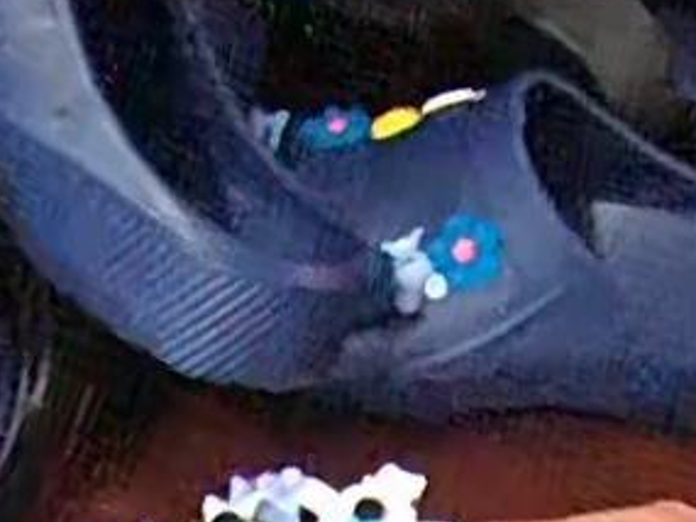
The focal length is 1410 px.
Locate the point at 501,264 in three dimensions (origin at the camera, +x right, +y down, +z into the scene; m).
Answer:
(0.051, 0.001, 0.470)

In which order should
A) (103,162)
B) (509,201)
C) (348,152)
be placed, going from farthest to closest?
(348,152) > (509,201) > (103,162)

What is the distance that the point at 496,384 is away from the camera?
0.49 metres

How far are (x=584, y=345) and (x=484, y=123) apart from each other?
3.32 inches

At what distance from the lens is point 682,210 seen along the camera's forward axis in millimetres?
517

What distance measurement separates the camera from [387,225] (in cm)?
49.0

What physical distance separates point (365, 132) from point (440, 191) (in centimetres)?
5.4

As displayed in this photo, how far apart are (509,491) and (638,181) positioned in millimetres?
123

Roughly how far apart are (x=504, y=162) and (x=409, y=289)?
0.06 metres

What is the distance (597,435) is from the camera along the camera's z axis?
0.49 m

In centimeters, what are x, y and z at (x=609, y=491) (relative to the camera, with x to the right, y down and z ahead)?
(9.3, 8.2, 49.8)

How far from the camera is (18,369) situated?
0.46 meters

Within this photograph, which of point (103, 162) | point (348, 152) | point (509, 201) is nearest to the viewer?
point (103, 162)

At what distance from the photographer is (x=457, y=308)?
1.576 feet

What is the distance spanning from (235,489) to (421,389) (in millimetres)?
73

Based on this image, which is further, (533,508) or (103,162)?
(533,508)

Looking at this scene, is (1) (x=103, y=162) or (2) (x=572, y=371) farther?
(2) (x=572, y=371)

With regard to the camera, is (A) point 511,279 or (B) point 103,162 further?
(A) point 511,279

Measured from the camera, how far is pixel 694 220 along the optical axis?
0.52 meters

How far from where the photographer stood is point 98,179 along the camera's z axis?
1.380 feet

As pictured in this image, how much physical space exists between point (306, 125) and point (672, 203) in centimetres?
14.0

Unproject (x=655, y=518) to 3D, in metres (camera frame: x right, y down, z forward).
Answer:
(0.082, 0.069, 0.373)

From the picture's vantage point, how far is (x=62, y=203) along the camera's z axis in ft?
1.40
